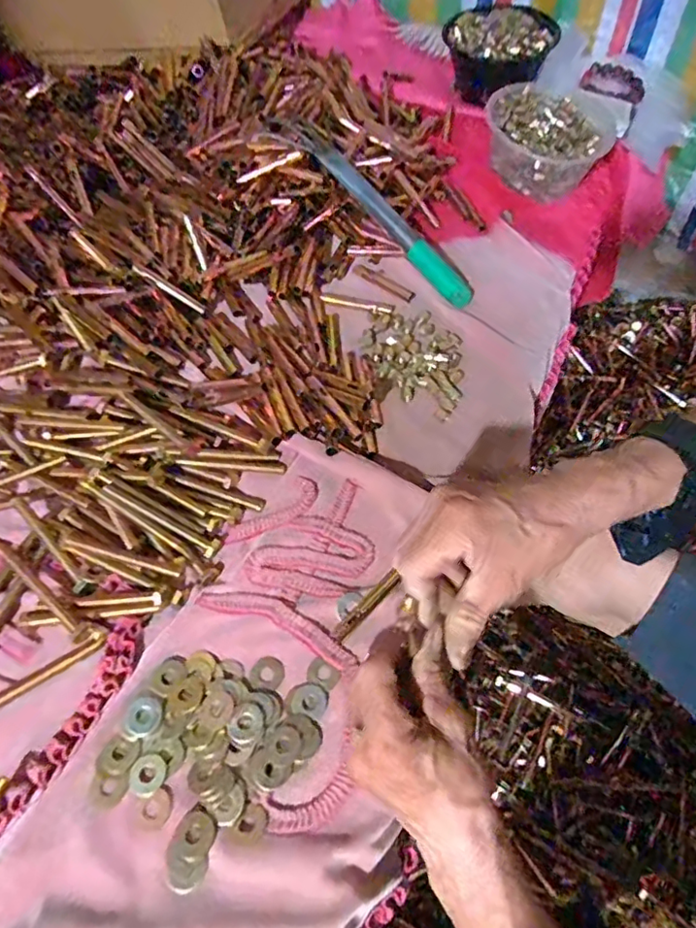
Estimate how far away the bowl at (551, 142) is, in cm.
73.2
